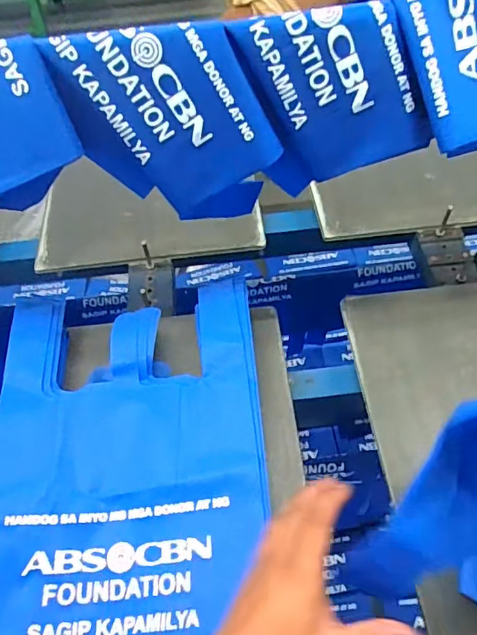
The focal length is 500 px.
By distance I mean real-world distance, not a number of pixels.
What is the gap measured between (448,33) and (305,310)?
0.985 m

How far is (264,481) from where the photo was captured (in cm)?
57.4

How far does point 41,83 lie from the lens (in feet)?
1.643

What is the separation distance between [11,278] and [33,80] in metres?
0.551

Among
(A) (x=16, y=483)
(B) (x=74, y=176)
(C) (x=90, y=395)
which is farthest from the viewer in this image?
(B) (x=74, y=176)

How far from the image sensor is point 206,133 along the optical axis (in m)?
0.542

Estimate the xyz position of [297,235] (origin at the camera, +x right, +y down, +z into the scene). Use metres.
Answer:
(0.110, -0.153, 0.930)

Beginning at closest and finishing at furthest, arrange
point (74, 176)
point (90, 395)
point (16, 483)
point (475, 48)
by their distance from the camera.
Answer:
point (475, 48) < point (16, 483) < point (90, 395) < point (74, 176)

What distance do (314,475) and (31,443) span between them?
53.6 centimetres

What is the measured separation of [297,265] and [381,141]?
1.297 meters

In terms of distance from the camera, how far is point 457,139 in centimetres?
50.5

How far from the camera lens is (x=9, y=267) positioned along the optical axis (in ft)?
3.175

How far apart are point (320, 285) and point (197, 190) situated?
0.888 metres

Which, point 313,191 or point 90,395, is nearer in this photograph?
point 90,395

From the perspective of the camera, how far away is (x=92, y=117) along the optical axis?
52.4cm

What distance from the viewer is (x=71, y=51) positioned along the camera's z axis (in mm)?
490

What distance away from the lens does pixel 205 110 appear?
52.7cm

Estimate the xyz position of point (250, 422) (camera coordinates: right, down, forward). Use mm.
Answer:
(15, 129, 612)

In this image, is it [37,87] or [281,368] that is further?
[281,368]

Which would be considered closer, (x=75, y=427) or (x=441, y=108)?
(x=441, y=108)

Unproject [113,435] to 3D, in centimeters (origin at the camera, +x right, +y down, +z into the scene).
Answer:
(-15.8, 14.9, 63.1)

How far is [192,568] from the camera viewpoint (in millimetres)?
538

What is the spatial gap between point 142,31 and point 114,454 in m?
0.471
